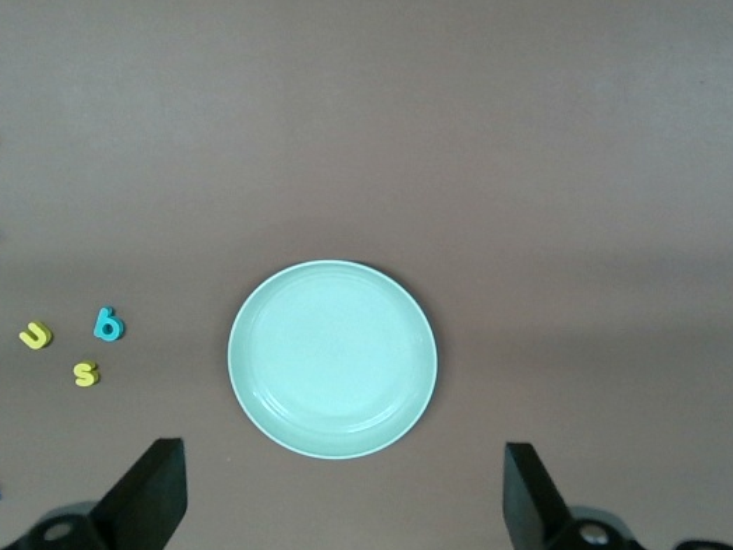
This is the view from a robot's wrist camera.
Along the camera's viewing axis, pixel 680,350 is 51.0 centimetres out.
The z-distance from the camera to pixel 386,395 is 53.7 centimetres.
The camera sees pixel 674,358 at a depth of 51.2 centimetres.
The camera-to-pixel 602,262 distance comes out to 49.9 centimetres.
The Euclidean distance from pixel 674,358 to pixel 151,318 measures 51.4 centimetres.
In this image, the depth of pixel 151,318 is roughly 54.6 centimetres.
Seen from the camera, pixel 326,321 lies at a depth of 52.7 centimetres.
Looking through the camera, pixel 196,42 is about 48.6 centimetres away.
